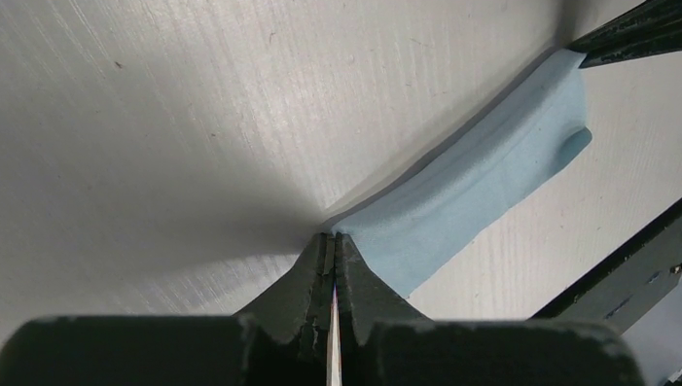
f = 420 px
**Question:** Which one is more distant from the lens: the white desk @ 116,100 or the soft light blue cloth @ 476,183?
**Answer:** The soft light blue cloth is the more distant one.

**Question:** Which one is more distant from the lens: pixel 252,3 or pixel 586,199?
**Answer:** Pixel 586,199 is the more distant one.

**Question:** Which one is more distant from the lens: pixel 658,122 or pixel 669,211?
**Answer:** Pixel 669,211 is the more distant one.

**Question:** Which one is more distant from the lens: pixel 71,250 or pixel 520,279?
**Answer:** Pixel 520,279 is the more distant one.

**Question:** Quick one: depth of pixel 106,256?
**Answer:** Close to 11.5 cm.

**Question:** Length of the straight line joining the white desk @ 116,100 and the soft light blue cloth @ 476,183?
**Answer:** Around 13.9 cm, point to point.

